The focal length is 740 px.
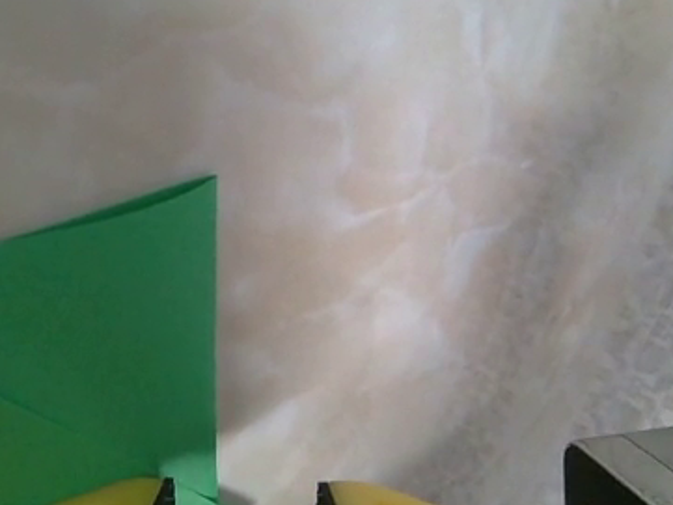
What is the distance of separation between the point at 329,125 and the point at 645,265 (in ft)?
0.606

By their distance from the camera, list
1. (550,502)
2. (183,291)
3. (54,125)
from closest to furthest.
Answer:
(54,125)
(183,291)
(550,502)

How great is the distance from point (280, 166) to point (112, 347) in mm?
30

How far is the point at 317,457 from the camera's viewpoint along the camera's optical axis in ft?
0.400

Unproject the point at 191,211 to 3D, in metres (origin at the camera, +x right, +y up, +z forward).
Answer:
(-0.016, 0.005, 0.080)

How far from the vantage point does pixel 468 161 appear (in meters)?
0.128

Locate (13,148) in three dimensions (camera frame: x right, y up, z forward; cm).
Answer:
(-2.8, 0.9, 6.1)

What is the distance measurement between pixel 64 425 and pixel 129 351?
0.010m

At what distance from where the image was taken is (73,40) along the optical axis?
6.2cm

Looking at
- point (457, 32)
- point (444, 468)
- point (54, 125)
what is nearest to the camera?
point (54, 125)

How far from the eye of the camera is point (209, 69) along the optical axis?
75 millimetres

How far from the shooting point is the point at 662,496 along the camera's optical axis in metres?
0.125

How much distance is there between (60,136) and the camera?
64 millimetres

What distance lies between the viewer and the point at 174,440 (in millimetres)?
91

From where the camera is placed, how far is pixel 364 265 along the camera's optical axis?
11.3 cm

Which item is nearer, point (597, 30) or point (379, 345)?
point (379, 345)

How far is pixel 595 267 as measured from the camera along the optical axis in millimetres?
206

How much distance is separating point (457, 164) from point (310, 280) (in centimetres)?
3.7

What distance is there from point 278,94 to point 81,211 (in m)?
0.028

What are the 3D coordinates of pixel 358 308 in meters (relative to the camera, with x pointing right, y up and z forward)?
(0.003, -0.009, 0.116)

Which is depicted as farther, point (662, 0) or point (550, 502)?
point (550, 502)

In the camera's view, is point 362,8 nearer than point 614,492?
Yes
